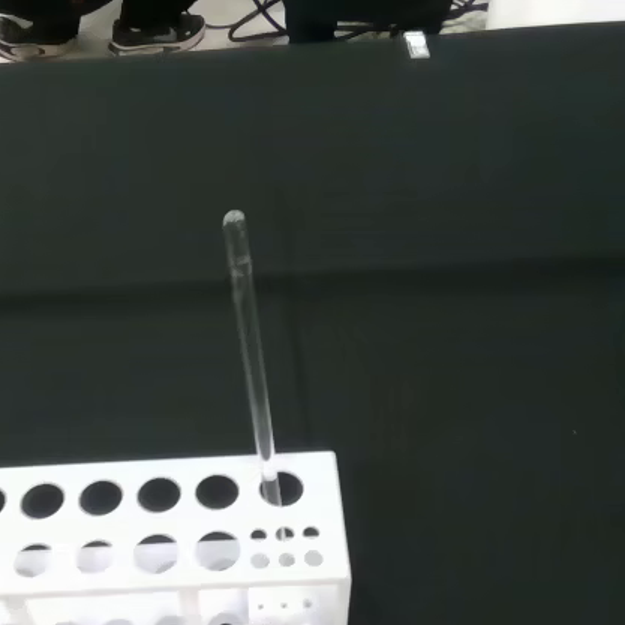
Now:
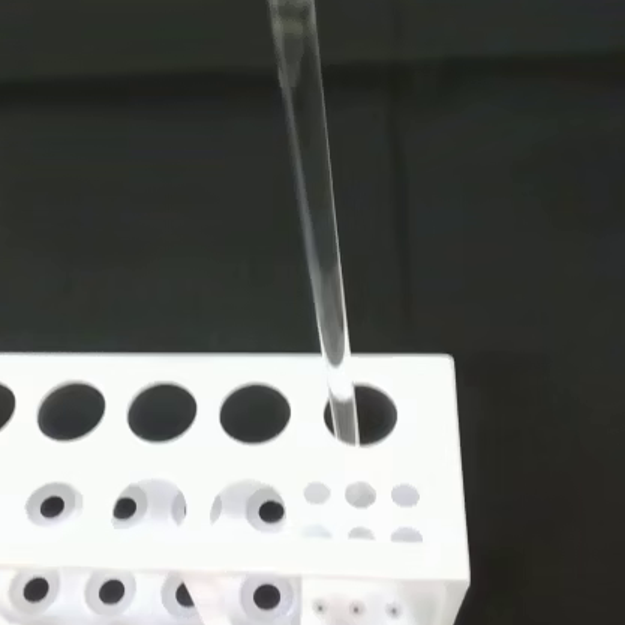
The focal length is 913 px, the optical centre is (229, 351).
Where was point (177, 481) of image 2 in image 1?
[172, 534]
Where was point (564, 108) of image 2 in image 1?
[404, 303]
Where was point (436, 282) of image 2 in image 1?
[327, 419]
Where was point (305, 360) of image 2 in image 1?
[247, 458]
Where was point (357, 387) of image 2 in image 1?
[279, 473]
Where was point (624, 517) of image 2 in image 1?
[456, 563]
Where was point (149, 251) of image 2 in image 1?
[126, 406]
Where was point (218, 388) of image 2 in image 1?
[193, 479]
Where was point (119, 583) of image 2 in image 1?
out of view
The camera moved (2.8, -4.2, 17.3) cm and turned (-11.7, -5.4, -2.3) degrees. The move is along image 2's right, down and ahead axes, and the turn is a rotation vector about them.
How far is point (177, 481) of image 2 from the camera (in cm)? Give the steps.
Same point in image 1: (172, 534)
Lens distortion: small
Without the rotation = (172, 534) rotated by (11.7, 5.4, 2.3) degrees = (255, 344)
Shift in y = 344 - 481 = -137 px
Pixels from centre = 344 - 351 = -7 px
Depth = (focal length * move down - pixels from centre * move ahead) / shift = (913 * (-4.2) - (-7) * 17.3) / (-137) = (-3834.6 - (-121.1)) / (-137) = -3713.5 / (-137) = 27.1 cm
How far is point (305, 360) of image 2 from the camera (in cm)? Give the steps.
Same point in image 1: (247, 458)
Lens distortion: small
Without the rotation = (247, 458) rotated by (11.7, 5.4, 2.3) degrees = (333, 273)
Shift in y = 273 - 360 = -87 px
Pixels from centre = 273 - 351 = -78 px
Depth = (focal length * move down - pixels from centre * move ahead) / shift = (913 * (-4.2) - (-78) * 17.3) / (-87) = (-3834.6 - (-1349.4)) / (-87) = -2485.2 / (-87) = 28.6 cm
